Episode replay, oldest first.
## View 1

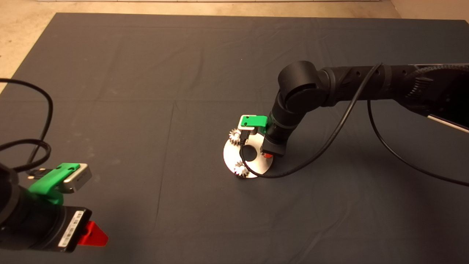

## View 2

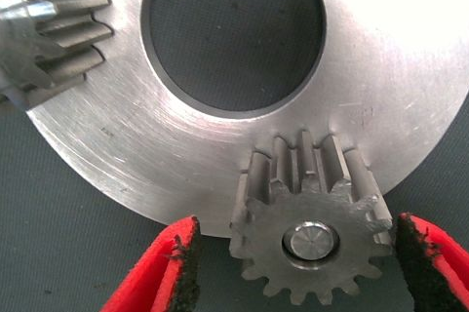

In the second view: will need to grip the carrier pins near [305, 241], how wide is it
0.5 in
